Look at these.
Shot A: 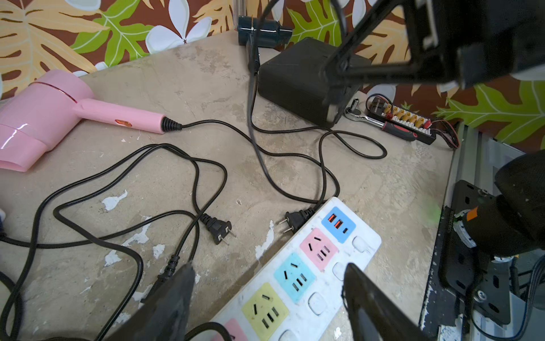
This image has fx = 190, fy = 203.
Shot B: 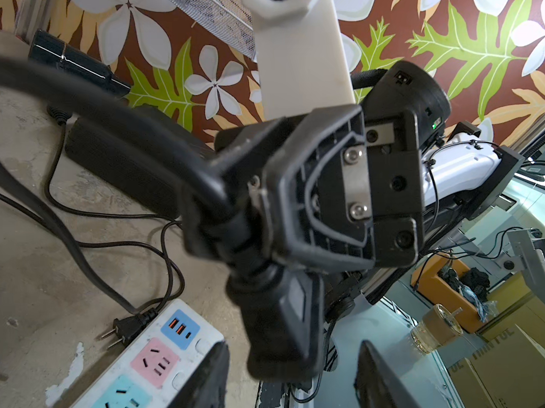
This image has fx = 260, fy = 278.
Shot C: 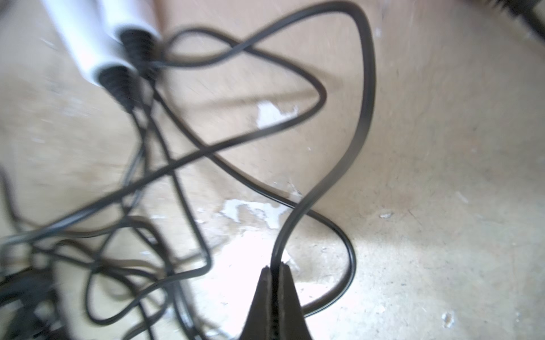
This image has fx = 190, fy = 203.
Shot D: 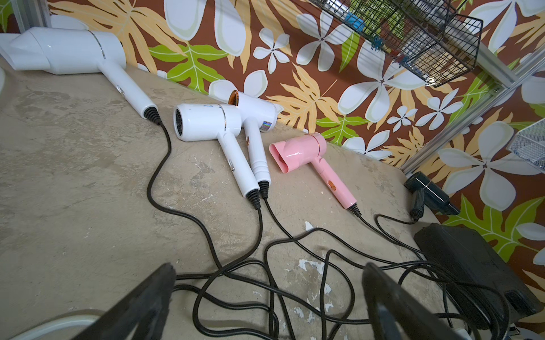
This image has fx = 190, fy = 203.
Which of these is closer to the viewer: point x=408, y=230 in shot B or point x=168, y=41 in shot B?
point x=408, y=230 in shot B

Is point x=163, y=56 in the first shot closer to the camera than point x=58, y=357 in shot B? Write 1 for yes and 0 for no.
0

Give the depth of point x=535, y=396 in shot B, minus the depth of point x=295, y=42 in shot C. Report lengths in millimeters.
1189 mm

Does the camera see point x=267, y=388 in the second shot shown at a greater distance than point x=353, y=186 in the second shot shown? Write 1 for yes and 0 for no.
1

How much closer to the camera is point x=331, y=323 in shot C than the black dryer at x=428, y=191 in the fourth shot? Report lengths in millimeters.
501 mm

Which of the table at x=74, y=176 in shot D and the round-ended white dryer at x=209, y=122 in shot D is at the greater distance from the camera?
the round-ended white dryer

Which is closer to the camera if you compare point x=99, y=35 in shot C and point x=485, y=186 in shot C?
point x=485, y=186 in shot C

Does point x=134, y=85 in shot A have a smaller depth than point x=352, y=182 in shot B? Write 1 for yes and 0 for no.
0

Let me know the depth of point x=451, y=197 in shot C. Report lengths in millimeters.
119 mm

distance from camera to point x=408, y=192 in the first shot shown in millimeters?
325 mm

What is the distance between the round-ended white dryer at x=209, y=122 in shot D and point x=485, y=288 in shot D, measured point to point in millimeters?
611 mm

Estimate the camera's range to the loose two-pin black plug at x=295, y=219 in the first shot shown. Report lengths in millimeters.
257 mm

